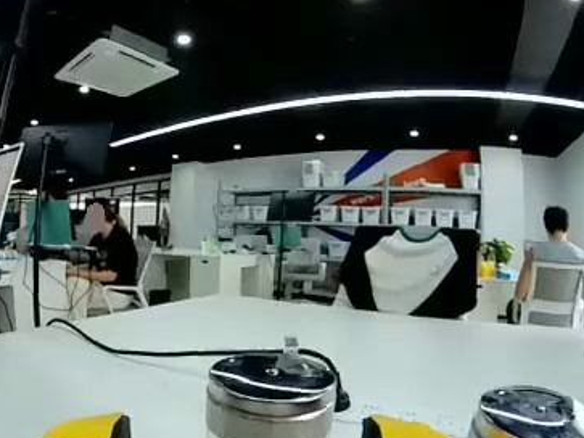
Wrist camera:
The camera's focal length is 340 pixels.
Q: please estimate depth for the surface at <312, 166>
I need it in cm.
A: 534.0
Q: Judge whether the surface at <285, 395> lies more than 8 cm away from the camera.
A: yes
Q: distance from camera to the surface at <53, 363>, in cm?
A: 34.5
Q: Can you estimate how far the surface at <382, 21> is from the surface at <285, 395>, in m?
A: 3.301
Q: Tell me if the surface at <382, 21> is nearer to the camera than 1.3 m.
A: no
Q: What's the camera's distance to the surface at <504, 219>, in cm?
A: 412.1
